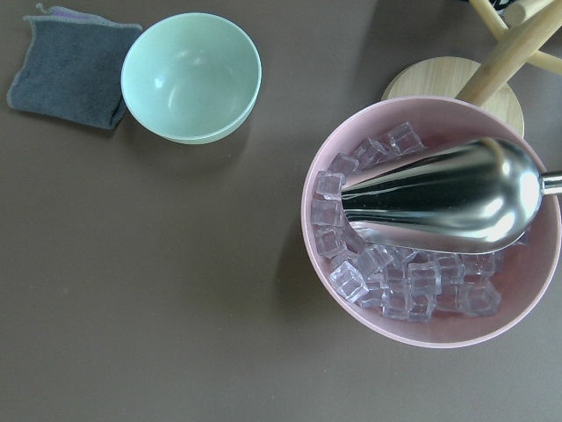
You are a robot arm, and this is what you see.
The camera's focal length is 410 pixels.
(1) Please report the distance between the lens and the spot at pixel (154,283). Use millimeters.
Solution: 400 mm
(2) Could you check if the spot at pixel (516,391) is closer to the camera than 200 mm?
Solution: No
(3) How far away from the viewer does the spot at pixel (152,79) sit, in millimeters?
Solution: 414 mm
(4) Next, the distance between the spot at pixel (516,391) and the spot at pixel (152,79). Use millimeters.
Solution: 461 mm
